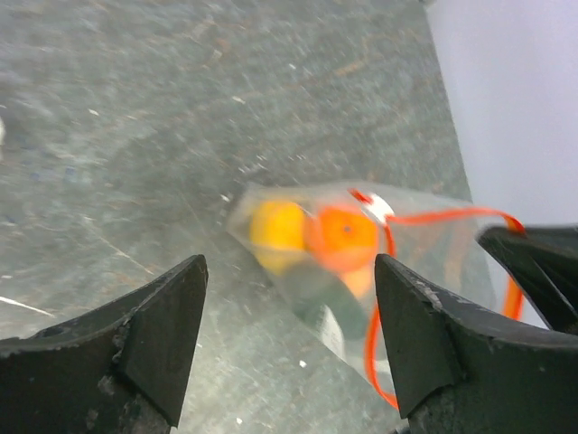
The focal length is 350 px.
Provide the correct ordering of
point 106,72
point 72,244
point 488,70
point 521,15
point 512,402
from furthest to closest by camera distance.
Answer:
1. point 488,70
2. point 521,15
3. point 106,72
4. point 72,244
5. point 512,402

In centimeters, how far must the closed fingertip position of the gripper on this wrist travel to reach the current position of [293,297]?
30.5

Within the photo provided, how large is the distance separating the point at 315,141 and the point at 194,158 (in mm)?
179

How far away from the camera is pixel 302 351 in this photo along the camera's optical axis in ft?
1.446

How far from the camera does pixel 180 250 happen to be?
377 millimetres

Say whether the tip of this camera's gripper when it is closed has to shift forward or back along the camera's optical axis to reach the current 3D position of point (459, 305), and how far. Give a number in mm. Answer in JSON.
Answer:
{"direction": "back", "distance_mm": 59}

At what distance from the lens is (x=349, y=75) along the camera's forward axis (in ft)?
1.825

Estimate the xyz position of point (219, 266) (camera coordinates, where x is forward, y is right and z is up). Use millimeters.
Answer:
(397, -85, -56)

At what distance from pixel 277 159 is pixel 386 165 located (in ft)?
0.677

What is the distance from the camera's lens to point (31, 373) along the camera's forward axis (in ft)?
0.162

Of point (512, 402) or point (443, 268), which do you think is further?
point (443, 268)

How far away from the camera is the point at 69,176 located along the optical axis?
330 millimetres

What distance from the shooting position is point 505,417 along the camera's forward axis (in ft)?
0.202

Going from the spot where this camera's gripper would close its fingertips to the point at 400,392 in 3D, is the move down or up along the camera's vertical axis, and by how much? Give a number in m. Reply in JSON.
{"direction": "down", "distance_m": 0.038}

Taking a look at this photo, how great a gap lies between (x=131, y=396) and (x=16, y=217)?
308mm

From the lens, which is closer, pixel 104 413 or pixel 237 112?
pixel 104 413

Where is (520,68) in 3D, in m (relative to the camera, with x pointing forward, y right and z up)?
(0.625, 0.405, 0.265)

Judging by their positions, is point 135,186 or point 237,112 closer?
point 135,186

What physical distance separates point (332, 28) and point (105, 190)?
420 mm

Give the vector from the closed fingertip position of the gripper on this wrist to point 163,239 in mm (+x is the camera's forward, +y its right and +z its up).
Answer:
(220, -136, -5)

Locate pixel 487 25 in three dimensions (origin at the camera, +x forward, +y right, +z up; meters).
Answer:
(0.656, 0.363, 0.359)

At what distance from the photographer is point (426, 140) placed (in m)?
0.643

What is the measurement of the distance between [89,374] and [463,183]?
733 millimetres

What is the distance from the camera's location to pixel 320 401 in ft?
1.457

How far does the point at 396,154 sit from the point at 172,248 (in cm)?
39.6

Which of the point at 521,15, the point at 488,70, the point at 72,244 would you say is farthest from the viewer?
the point at 488,70

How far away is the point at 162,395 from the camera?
0.320ft
